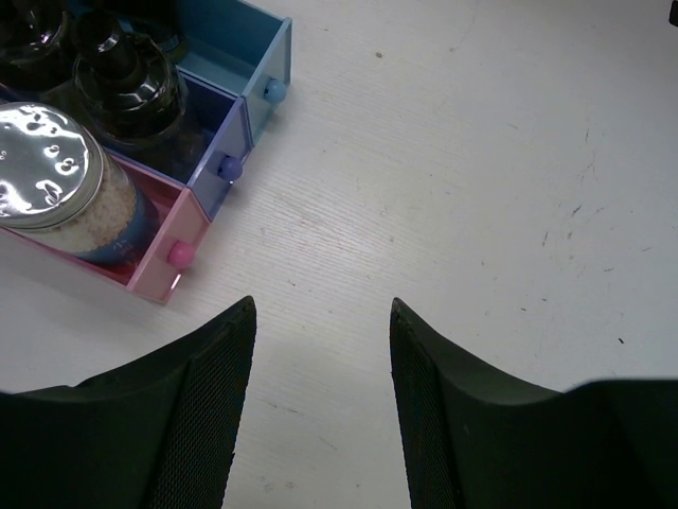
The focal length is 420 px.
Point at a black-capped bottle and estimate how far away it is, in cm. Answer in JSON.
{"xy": [132, 90], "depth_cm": 23.5}
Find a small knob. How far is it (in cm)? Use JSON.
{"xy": [182, 253], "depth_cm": 29.2}
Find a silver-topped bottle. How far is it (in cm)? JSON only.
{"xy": [67, 196], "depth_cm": 18.1}
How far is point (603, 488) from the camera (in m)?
0.034
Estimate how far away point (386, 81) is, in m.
0.387
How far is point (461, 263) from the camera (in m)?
0.357
